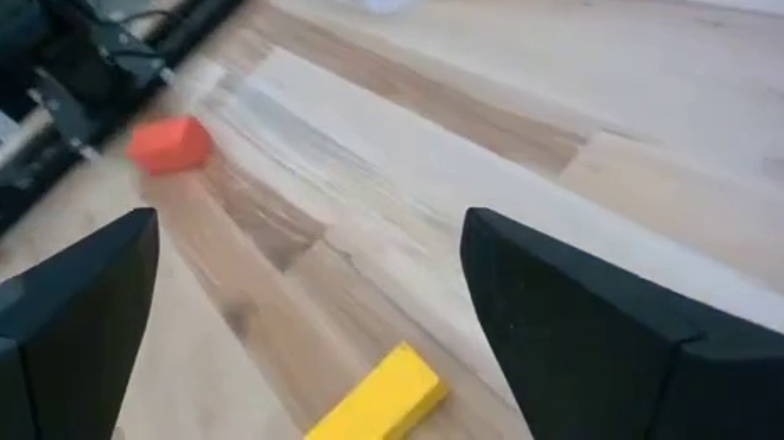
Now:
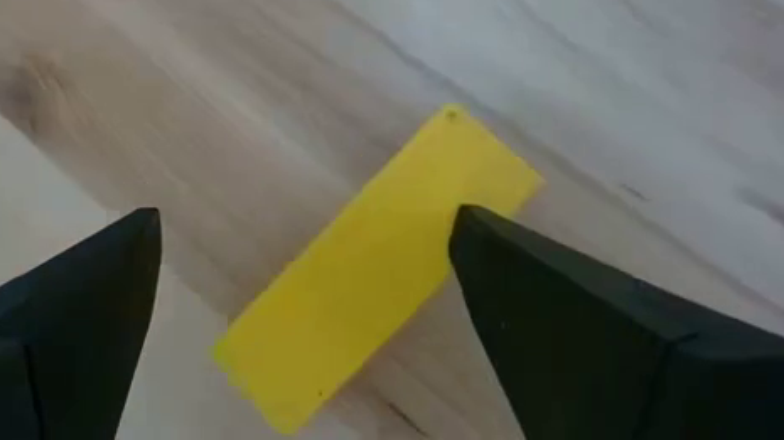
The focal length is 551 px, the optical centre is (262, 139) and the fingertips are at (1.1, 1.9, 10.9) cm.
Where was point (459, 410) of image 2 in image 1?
out of view
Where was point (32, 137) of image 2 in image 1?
[238, 336]
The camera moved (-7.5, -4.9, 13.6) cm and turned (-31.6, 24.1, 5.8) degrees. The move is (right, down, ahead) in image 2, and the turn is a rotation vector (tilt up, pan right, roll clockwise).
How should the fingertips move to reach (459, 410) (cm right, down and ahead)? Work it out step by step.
In image 1: out of view, so can't triangulate
Estimated depth ≈ 10.7 cm
Right of the camera = (x - centre x) · depth / focal length = (459 - 262) · 10.7 / 551 = 3.8 cm
Down from the camera = (y - centre y) · depth / focal length = (410 - 139) · 10.7 / 551 = 5.3 cm
From the fingertips = (right, down, depth) - fingertips = (3.8, 5.3, 10.7) - (1.1, 1.9, 10.9) = (2.7, 3.4, -0.2) cm
Would the fingertips close on that exact spot? no
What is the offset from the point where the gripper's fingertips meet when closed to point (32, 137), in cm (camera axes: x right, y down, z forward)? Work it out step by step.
In image 1: (238, 336)
Lens distortion: small
Corrected for the turn = (238, 336) rotated by (31.6, -24.1, -5.8) degrees = (-7, 37)
Parallax in y = 37 - 137 = -100 px
Pixels from centre = 37 - 139 = -102 px
Depth = (focal length · move down - pixels from centre · move ahead) / parallax = (551 · (-4.9) - (-102) · 13.6) / (-100) = (-2699.9 - (-1387.2)) / (-100) = -1312.7 / (-100) = 13.1 cm
Right of the camera = (x - centre x) · depth / focal length = (32 - 262) · 13.1 / 551 = -5.5 cm
Down from the camera = (y - centre y) · depth / focal length = (137 - 139) · 13.1 / 551 = 0.0 cm
From the fingertips = (right, down, depth) - fingertips = (-5.5, 0.0, 13.1) - (1.1, 1.9, 10.9) = (-6.6, -1.9, 2.2) cm
Would the fingertips close on that exact spot? no
